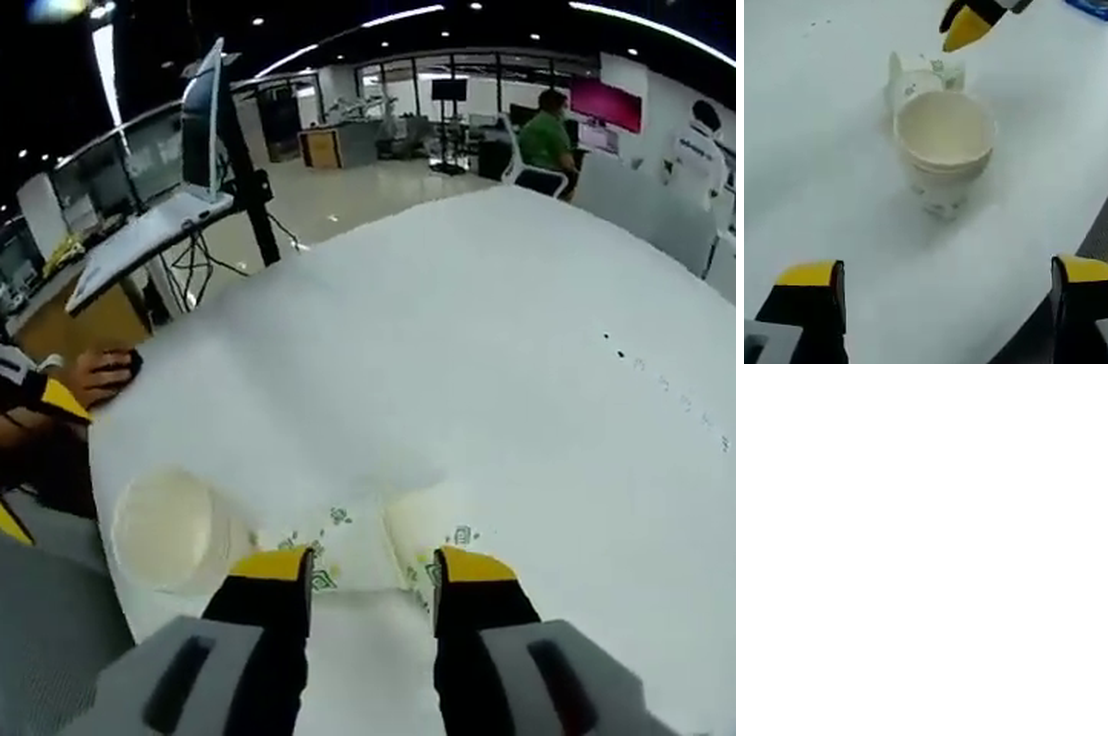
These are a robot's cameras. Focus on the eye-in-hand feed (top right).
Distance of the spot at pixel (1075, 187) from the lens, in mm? 284 mm.
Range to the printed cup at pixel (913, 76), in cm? 28.1 cm.
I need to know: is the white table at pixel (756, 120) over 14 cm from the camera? Yes.
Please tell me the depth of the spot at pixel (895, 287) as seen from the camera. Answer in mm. 232 mm.
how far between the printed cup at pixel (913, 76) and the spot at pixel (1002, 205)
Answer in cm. 16.4 cm.
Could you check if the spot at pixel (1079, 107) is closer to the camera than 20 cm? No.
